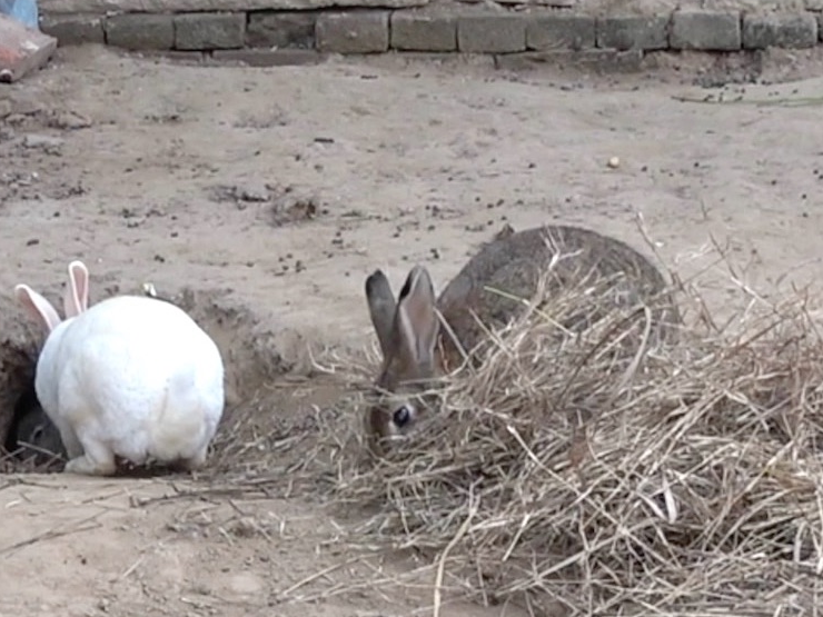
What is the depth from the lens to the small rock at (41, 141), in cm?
725.4
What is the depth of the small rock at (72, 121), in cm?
748.6
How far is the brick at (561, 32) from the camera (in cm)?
825.0
